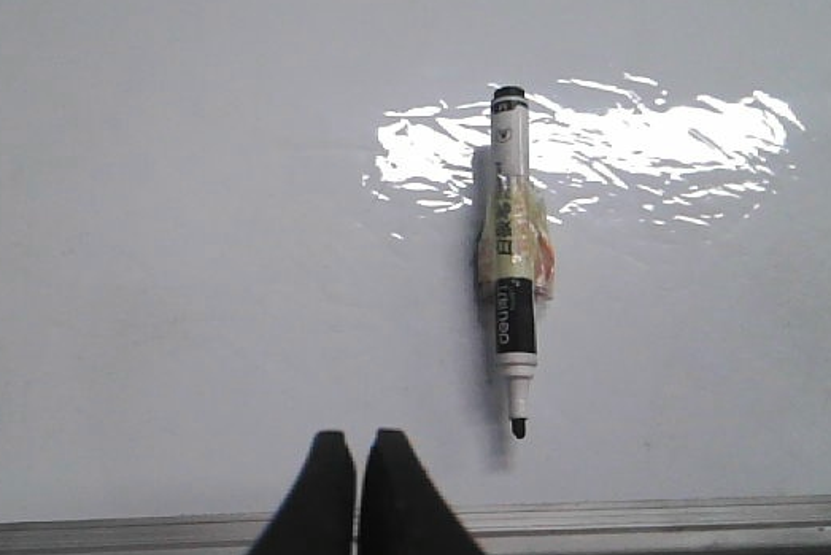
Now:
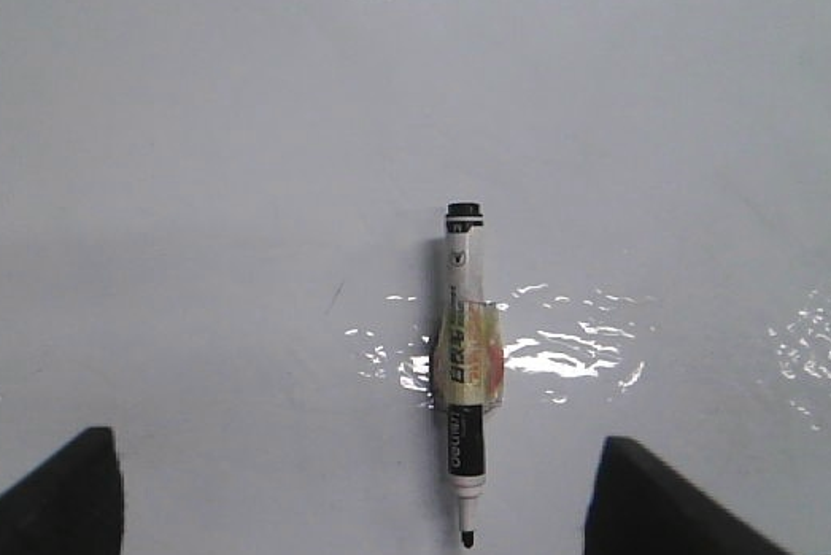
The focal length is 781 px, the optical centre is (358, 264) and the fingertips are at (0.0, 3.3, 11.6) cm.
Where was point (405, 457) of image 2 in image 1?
[448, 356]
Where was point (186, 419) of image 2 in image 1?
[215, 306]
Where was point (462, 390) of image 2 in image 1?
[510, 262]
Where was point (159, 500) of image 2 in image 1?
[181, 388]
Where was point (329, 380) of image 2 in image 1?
[366, 276]
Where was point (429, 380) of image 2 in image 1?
[474, 276]
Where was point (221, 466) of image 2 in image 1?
[249, 357]
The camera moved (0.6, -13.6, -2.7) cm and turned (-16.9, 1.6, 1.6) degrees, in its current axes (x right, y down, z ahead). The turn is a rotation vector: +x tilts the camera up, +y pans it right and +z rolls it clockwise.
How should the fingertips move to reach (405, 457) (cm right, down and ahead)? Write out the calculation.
Same point in image 1: (448, 356)
Lens distortion: small
Without the rotation = (448, 356) rotated by (16.9, -1.6, -1.6) degrees = (426, 122)
Parallax in y = 122 - 457 = -335 px
Pixels from centre = 122 - 264 = -142 px
Depth = (focal length × move down - pixels from centre × move ahead) / parallax = (781 × (-13.6) - (-142) × (-2.7)) / (-335) = (-10621.6 - 383.4) / (-335) = -11005 / (-335) = 32.9 cm
Right of the camera = (x - centre x) × depth / focal length = (405 - 358) × 32.9 / 781 = 2.0 cm
Down from the camera = (y - centre y) × depth / focal length = (457 - 264) × 32.9 / 781 = 8.1 cm
Offset = (right, down, depth) - fingertips = (2.0, 8.1, 32.9) - (0.0, 3.3, 11.6) = (2.0, 4.8, 21.3) cm
Between the fingers? no
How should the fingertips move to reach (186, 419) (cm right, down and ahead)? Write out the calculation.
Same point in image 1: (215, 306)
Lens distortion: small
Without the rotation = (215, 306) rotated by (16.9, -1.6, -1.6) degrees = (186, 76)
Parallax in y = 76 - 419 = -343 px
Pixels from centre = 76 - 264 = -188 px
Depth = (focal length × move down - pixels from centre × move ahead) / parallax = (781 × (-13.6) - (-188) × (-2.7)) / (-343) = (-10621.6 - 507.6) / (-343) = -11129.2 / (-343) = 32.4 cm
Right of the camera = (x - centre x) × depth / focal length = (186 - 358) × 32.4 / 781 = -7.1 cm
Down from the camera = (y - centre y) × depth / focal length = (419 - 264) × 32.4 / 781 = 6.4 cm
Offset = (right, down, depth) - fingertips = (-7.1, 6.4, 32.4) - (0.0, 3.3, 11.6) = (-7.1, 3.1, 20.8) cm
Between the fingers? no
